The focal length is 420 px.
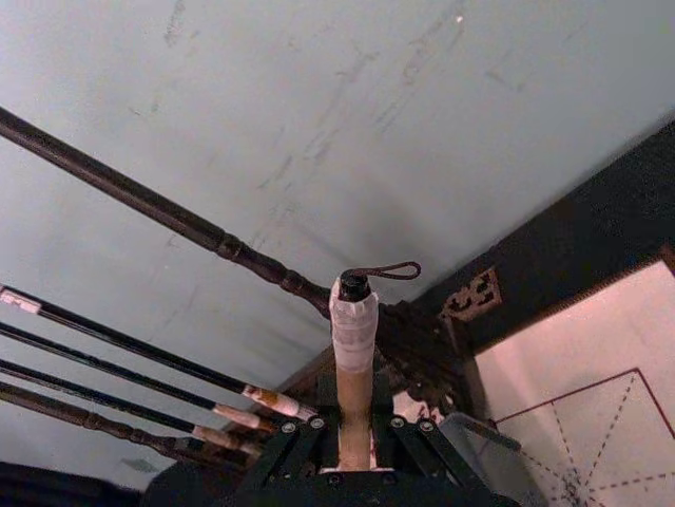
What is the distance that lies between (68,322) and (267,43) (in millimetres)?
206

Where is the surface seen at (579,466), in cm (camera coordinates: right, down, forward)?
(13.0, 11.3, 21.9)

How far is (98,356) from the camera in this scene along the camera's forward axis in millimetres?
528

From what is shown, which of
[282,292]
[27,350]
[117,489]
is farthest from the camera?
[117,489]

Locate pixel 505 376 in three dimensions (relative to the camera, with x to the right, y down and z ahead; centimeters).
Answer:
(11.6, 8.3, 28.1)

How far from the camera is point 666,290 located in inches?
8.77

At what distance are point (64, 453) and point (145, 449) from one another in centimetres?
16.5

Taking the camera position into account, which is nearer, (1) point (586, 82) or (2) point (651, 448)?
(2) point (651, 448)

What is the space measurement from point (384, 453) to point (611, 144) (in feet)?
0.90

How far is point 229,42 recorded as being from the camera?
25.5 centimetres

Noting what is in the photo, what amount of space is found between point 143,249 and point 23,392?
0.15 meters

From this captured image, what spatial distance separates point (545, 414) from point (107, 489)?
0.96 meters

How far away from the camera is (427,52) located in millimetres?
256

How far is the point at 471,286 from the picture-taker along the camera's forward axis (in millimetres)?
347

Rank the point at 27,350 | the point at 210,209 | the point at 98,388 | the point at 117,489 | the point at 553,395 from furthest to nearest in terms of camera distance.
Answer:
1. the point at 117,489
2. the point at 98,388
3. the point at 27,350
4. the point at 210,209
5. the point at 553,395

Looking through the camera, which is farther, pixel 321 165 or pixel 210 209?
pixel 210 209

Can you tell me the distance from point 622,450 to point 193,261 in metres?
0.35

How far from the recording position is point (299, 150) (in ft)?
1.00

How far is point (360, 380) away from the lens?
14.8 centimetres

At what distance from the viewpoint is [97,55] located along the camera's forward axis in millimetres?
262

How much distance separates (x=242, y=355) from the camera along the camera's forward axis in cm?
50.8

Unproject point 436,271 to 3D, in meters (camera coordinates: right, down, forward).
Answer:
(0.095, 0.017, 0.390)
